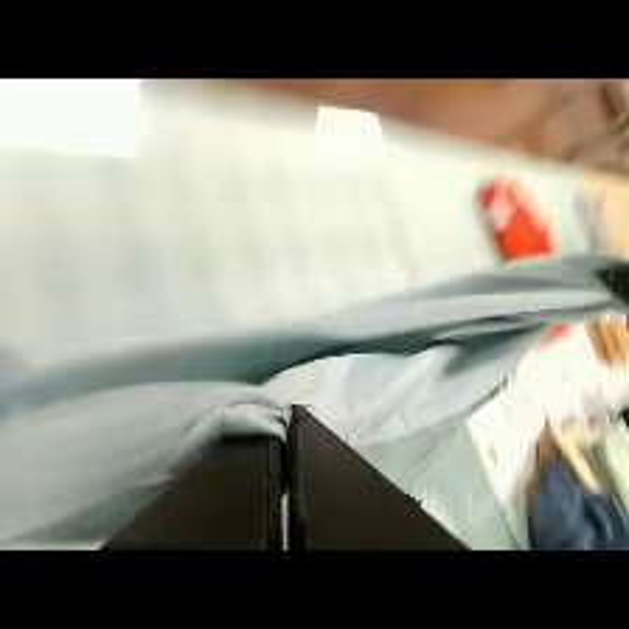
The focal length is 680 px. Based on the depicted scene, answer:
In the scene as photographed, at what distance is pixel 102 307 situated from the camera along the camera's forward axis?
56.2 cm

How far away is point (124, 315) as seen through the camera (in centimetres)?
57.4

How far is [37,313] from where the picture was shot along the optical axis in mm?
516

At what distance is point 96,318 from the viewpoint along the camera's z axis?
55.2 centimetres
